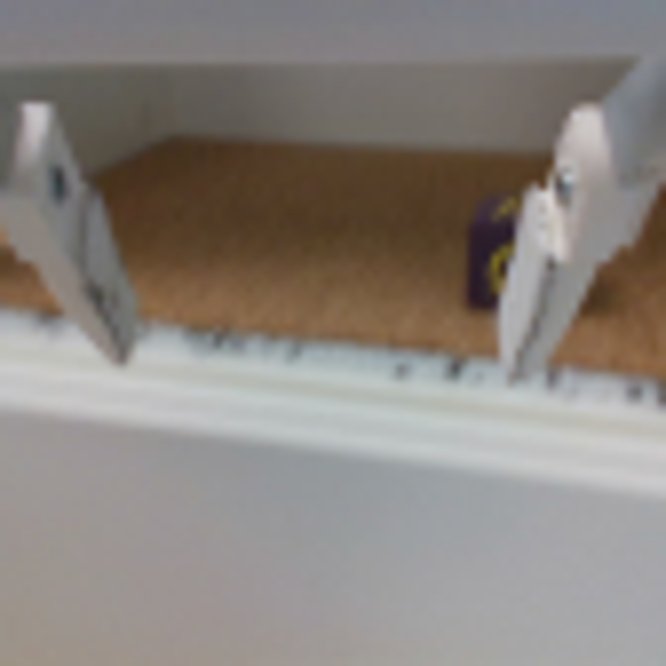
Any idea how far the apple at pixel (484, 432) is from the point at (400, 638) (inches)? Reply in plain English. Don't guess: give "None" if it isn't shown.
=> None
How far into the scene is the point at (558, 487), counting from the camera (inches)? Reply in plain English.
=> The z-distance from the camera to the point at (558, 487) is 9.0 inches.
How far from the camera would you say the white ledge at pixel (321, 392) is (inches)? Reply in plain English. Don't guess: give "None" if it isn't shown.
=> The distance between the lens and the white ledge at pixel (321, 392) is 10.3 inches.
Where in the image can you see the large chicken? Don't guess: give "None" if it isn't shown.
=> None
